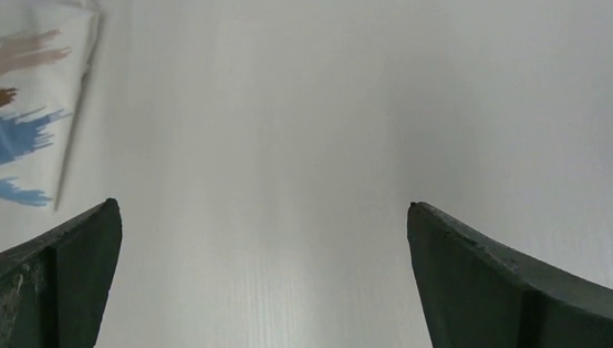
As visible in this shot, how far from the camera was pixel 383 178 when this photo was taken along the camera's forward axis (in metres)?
0.314

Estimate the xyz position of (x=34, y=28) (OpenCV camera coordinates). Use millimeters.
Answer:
(-275, -147, 457)

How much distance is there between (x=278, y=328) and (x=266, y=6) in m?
0.241

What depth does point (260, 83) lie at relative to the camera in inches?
14.33

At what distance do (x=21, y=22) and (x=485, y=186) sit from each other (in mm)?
459

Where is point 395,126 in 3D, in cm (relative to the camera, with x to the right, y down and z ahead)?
(5.7, -3.1, 31.4)

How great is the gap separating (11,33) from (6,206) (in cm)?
18.1

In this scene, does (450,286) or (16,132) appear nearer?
(450,286)

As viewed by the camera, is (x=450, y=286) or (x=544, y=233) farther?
(x=544, y=233)

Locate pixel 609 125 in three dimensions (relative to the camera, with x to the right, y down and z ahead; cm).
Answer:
(16.2, -2.6, 26.4)

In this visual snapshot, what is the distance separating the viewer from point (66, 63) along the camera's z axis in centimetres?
44.7

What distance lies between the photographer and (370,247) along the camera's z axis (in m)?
0.313

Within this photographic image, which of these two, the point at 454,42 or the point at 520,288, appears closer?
the point at 520,288

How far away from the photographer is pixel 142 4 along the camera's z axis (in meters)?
0.433

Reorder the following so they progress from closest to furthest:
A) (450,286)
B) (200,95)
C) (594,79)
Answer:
(450,286) → (594,79) → (200,95)

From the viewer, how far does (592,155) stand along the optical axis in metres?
0.266

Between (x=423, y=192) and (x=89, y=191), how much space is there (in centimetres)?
30.4

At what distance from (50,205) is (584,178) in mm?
442

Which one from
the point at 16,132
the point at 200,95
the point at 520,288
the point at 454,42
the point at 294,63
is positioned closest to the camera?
the point at 520,288

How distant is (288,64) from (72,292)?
0.271 m

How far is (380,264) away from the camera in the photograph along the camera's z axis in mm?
309

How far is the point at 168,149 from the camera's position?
397mm

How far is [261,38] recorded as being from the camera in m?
0.368
